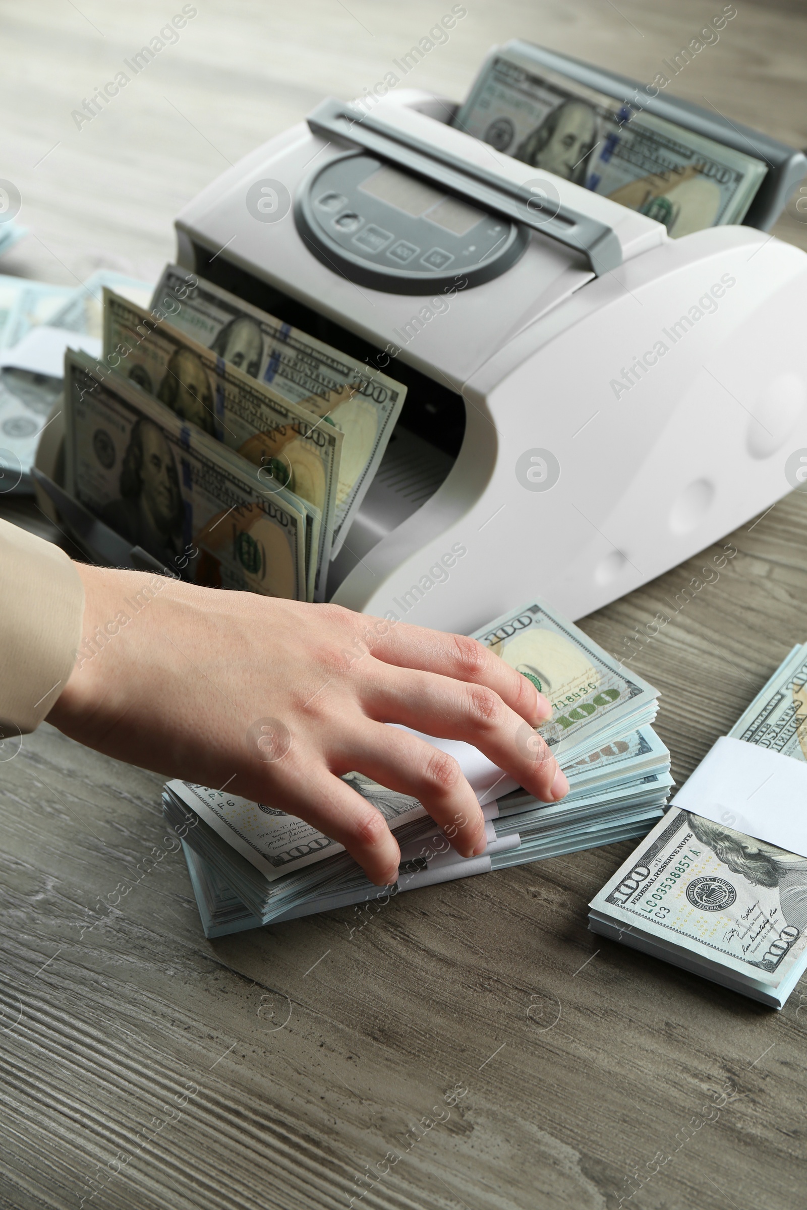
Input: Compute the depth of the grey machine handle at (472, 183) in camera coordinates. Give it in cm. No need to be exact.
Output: 64 centimetres
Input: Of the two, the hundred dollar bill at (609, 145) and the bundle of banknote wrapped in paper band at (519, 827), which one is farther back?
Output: the hundred dollar bill
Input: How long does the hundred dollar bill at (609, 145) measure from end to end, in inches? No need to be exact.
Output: 5 inches
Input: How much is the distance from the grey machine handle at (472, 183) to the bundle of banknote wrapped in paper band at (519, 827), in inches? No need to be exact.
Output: 10 inches
